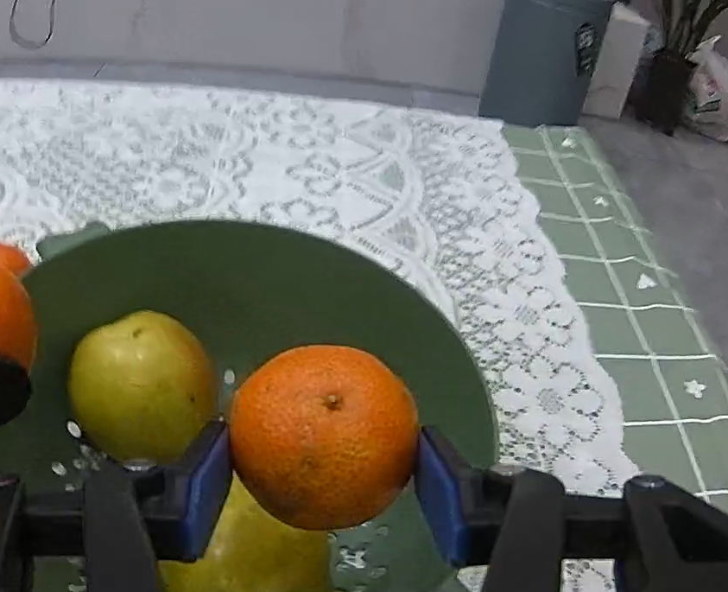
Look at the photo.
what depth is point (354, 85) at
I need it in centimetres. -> 159.7 cm
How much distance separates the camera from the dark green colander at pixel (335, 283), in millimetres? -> 283 mm
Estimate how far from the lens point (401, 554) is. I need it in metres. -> 0.244 m
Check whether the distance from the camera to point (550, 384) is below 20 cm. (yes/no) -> no
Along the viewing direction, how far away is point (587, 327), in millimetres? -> 394 mm
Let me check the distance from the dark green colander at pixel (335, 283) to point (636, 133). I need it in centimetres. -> 169.0 cm
